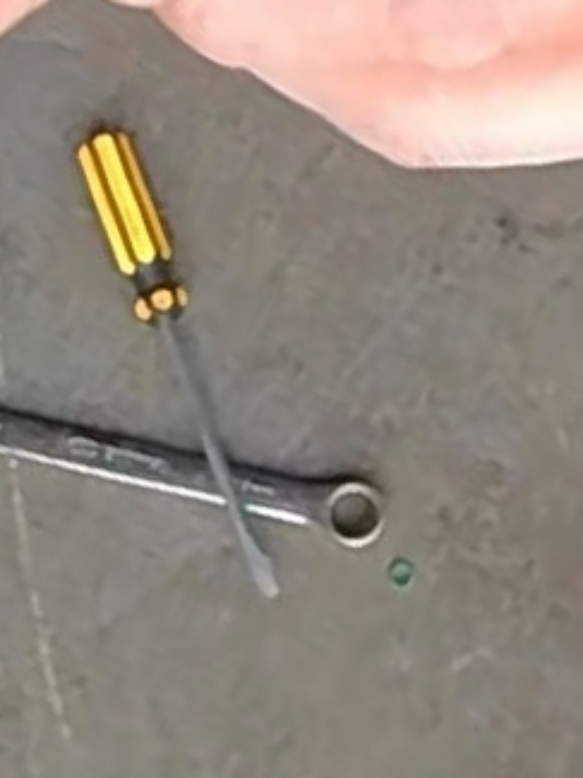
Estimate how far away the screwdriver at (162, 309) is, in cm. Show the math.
Opposite edges: (94, 126), (277, 597)
Real span parallel to the image plane ≈ 17.2 cm
Apparent span = sqrt((277 - 94)^2 + (597 - 126)^2) = 505 px
Focal length ≈ 1580 px
Depth = focal length * real span / apparent span = 1580 * 17.2 / 505 = 53.8 cm
